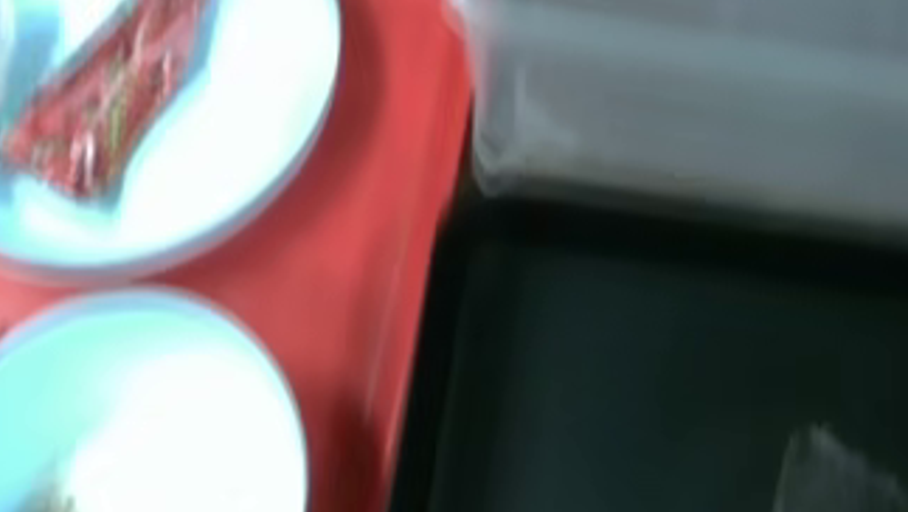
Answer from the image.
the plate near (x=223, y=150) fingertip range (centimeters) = 27.6
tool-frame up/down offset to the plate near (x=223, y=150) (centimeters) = 8.5 down
